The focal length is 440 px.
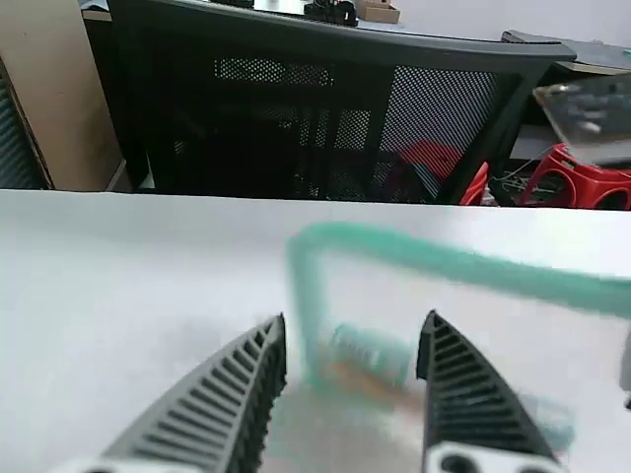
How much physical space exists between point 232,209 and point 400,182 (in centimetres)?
25.3

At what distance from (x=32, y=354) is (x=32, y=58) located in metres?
0.848

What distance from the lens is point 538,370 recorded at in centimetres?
33.1

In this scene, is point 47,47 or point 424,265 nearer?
point 424,265

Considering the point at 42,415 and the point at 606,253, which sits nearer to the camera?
the point at 42,415

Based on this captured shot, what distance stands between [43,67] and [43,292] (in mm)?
816

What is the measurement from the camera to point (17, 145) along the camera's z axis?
0.895 meters

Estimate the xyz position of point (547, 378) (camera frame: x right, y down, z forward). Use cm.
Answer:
(16.9, 10.3, 32.5)

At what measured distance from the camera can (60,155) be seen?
1.040 m

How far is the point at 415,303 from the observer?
0.375 metres

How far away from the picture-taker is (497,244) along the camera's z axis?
0.466m

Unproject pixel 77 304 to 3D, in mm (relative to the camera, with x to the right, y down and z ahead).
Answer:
(-177, 49, 332)

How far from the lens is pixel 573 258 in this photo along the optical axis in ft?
1.519

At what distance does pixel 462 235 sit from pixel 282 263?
0.203 meters

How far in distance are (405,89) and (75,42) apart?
917 mm

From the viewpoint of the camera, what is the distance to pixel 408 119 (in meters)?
0.522

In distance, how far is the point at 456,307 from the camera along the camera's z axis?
1.236ft

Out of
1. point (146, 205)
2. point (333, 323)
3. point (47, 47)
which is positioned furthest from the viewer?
point (47, 47)

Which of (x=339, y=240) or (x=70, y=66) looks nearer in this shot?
(x=339, y=240)

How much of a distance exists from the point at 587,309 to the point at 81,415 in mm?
402

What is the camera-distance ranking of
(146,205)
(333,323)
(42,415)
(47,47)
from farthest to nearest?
(47,47) > (146,205) > (333,323) > (42,415)

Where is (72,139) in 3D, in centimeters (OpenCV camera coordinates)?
(-59.0, -23.8, 108.7)

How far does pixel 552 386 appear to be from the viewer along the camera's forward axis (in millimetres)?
319
